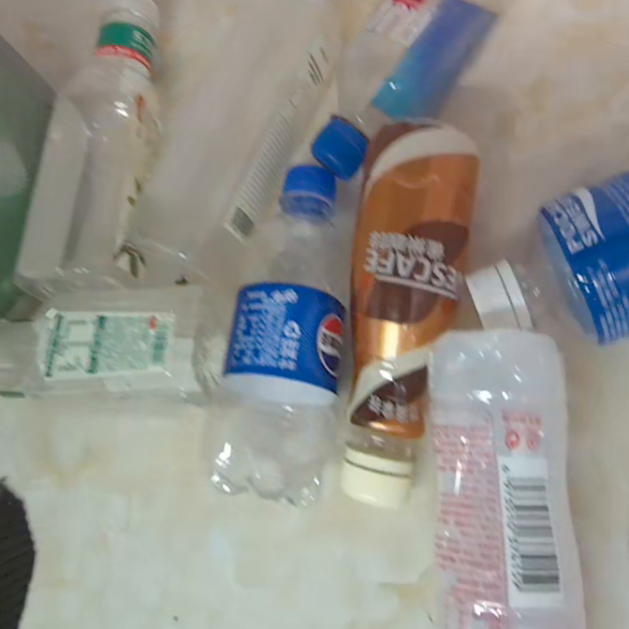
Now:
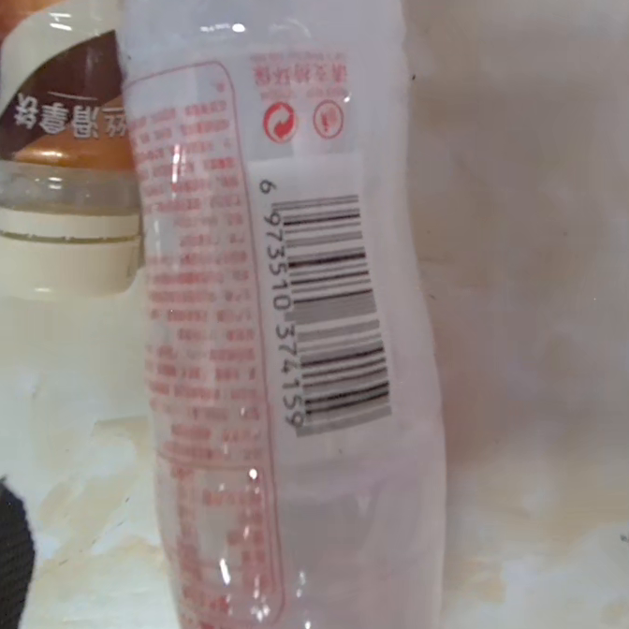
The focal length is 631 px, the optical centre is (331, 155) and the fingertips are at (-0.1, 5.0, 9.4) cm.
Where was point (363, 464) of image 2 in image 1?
[549, 613]
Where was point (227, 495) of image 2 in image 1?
[485, 615]
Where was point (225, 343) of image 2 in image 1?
[485, 541]
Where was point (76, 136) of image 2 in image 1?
[394, 419]
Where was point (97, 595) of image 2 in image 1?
out of view
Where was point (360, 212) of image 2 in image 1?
[546, 487]
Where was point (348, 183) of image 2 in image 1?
[541, 472]
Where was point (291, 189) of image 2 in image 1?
[516, 471]
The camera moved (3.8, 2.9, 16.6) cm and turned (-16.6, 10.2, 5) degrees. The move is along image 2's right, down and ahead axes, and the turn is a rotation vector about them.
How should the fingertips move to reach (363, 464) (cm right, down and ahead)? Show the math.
Same point in image 1: (549, 613)
Lens distortion: small, but non-square pixels can throw off triangulation
Depth by eye: about 10.4 cm
Right of the camera: about 0.5 cm
Down from the camera: about 4.8 cm
From the fingertips = (right, down, depth) - fingertips = (0.5, 4.8, 10.4) - (-0.1, 5.0, 9.4) = (0.6, -0.2, 1.0) cm
Between the fingers? maybe
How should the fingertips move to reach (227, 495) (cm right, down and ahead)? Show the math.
Same point in image 1: (485, 615)
Lens distortion: small
Corrected for the turn = (485, 615) rotated by (16.6, -10.2, -5) degrees = (382, 362)
Parallax in x = 382 - 227 = 155 px
Pixels from centre = 382 - 331 = 51 px
Depth = (focal length * move right - pixels from centre * move ahead) / parallax = (631 * 3.8 - 51 * 16.6) / 155 = (2397.8 - 846.6) / 155 = 1551.2 / 155 = 10.0 cm
Right of the camera: about -1.6 cm
Down from the camera: about 5.1 cm
From the fingertips = (right, down, depth) - fingertips = (-1.6, 5.1, 10.0) - (-0.1, 5.0, 9.4) = (-1.5, 0.1, 0.6) cm
Between the fingers? maybe
